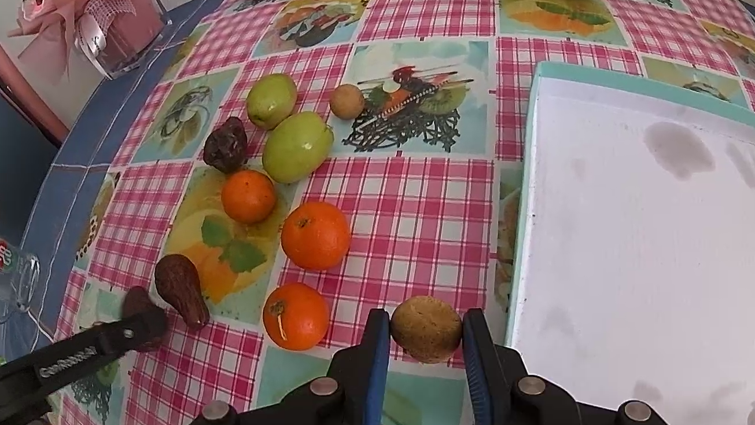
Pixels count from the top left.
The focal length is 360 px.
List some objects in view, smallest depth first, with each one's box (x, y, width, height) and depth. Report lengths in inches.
- dark purple wrinkled fruit: [154, 254, 56, 77]; 7.3 in
- dark purple wrinkled fruit: [203, 116, 44, 58]; 8.7 in

